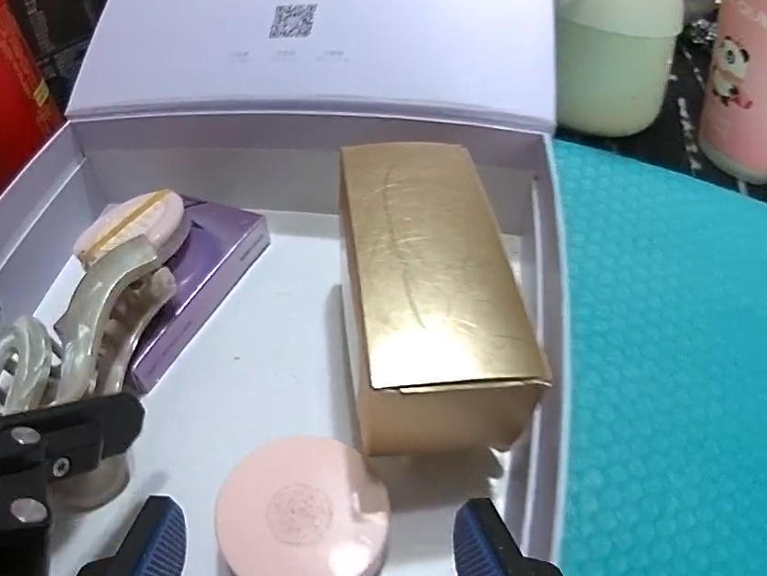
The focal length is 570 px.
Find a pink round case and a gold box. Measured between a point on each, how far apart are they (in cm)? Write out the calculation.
Pink round case: at (302, 526), depth ≈ 15.2 cm
Gold box: at (439, 308), depth ≈ 14.2 cm
Offset across the image ≈ 6.8 cm
Depth offset = 15.2 − 14.2 = 1.0 cm
Total distance = √(offset across the image² + depth offset²) = √(6.8² + 1.0²) = 6.9 cm
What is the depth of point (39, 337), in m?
0.177
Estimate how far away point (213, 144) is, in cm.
23.9
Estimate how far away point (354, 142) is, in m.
0.221
